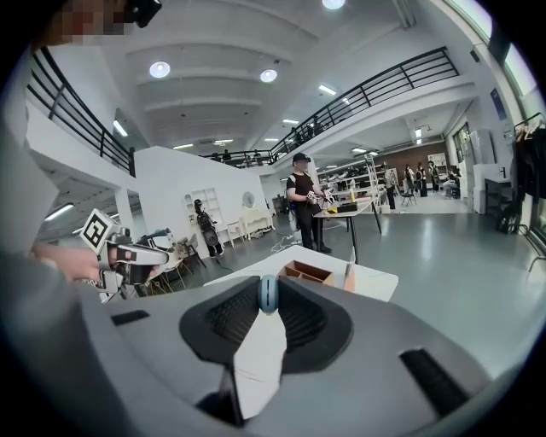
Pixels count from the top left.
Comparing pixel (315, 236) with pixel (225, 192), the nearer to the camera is pixel (315, 236).
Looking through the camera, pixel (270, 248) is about 2.9 metres away.
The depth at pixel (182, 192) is 3.3 metres.
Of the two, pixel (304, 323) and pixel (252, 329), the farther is pixel (252, 329).
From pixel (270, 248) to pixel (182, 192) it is 3.0 metres.
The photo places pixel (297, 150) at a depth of 4.7 metres.
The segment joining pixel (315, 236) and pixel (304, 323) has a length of 2.0 metres.
